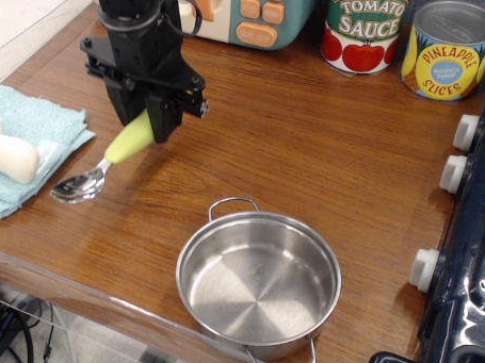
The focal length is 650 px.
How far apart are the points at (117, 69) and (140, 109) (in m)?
0.045
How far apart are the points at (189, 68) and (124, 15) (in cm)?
5.9
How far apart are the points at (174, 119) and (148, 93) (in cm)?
3.3
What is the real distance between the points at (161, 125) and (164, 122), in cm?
0.6
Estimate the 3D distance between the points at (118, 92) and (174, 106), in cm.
4.2
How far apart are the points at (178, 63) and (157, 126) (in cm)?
5.2
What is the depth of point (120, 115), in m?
0.486
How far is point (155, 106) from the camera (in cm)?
45.1
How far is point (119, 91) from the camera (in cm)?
46.2
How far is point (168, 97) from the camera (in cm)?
44.3
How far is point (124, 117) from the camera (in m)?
0.486
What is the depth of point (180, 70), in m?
0.436
